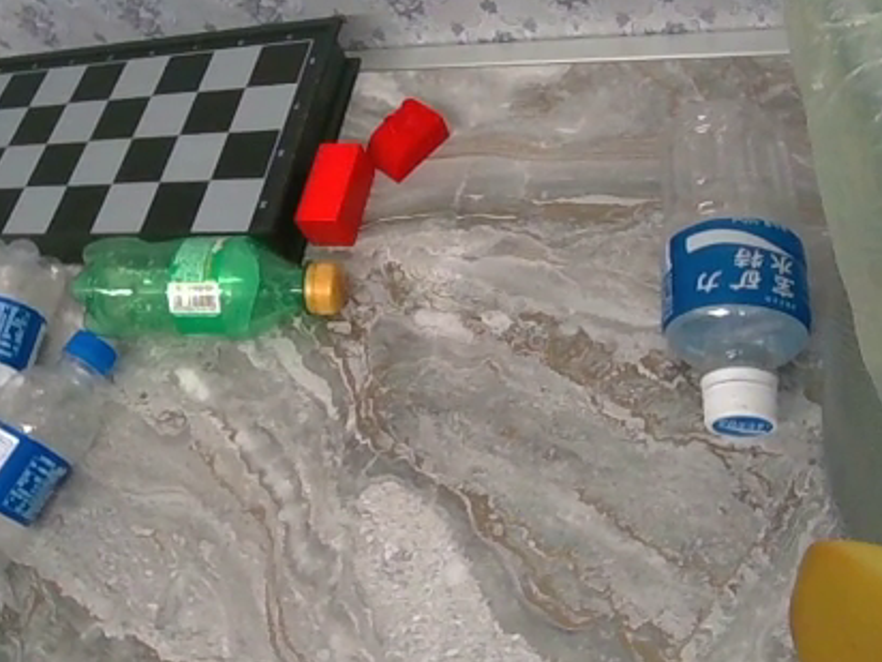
Would the test x > width / 2 evaluate to true for the white cap at pixel (739, 399)? Format: JSON

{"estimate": "yes"}

Say someone nudges the green plastic bottle at pixel (202, 283) straight toward the middle of the picture. Would it slide left or right? Format: JSON

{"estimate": "right"}

Would pushing the green plastic bottle at pixel (202, 283) away from the white cap at pixel (739, 399) send it rightward in this image? Format: JSON

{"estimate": "no"}

Rotating the picture 90 degrees counterclockwise, which would sit farther right, the white cap at pixel (739, 399) or the green plastic bottle at pixel (202, 283)? Format: JSON

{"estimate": "the white cap"}

